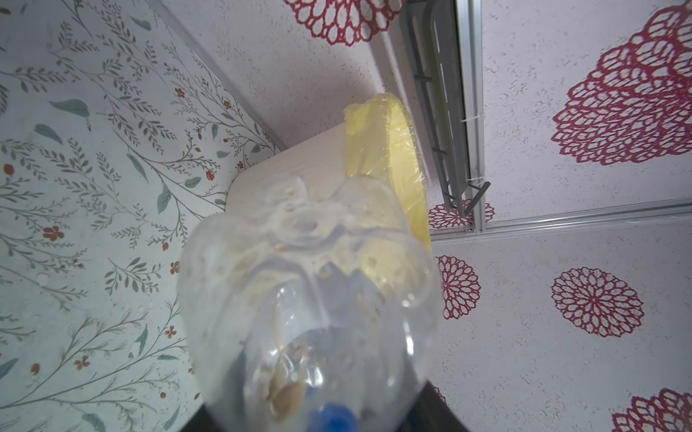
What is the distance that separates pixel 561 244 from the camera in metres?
0.735

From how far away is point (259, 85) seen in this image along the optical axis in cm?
51.5

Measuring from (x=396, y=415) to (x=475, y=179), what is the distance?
0.680 m

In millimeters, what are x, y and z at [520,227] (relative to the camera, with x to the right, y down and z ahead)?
(639, 42, 790)

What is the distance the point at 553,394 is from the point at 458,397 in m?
0.225

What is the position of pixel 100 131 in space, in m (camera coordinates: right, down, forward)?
(-0.272, -0.094, 0.293)

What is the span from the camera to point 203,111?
1.381 feet

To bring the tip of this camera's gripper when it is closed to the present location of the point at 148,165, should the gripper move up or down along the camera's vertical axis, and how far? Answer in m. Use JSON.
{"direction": "up", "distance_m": 0.114}

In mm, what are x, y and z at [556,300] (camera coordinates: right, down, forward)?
(659, 231, 689)

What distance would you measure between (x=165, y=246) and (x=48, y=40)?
0.810 ft

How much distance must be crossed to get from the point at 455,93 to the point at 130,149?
51.8 centimetres

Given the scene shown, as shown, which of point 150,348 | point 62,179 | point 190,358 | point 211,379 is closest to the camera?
point 211,379

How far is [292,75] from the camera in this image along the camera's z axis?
490 mm

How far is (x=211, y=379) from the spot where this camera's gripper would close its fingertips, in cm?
4.2

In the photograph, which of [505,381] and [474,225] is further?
[474,225]

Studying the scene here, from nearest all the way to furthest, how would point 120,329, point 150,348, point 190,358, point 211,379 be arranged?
point 211,379
point 120,329
point 150,348
point 190,358

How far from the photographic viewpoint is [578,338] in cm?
63.5

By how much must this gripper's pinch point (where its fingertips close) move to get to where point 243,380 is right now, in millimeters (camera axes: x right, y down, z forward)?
(-25, -2, -17)

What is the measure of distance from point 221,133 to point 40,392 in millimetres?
376

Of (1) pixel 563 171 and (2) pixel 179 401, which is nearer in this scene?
(2) pixel 179 401

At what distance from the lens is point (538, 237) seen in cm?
77.3

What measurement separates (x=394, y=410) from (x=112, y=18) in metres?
0.494

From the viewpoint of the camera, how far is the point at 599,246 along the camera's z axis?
0.690 m

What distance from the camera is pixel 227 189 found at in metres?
0.439

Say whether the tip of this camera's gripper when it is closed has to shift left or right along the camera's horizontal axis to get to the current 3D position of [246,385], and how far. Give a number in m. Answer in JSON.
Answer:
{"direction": "left", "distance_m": 0.022}

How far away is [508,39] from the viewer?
0.391 meters

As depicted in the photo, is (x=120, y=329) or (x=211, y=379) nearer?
(x=211, y=379)
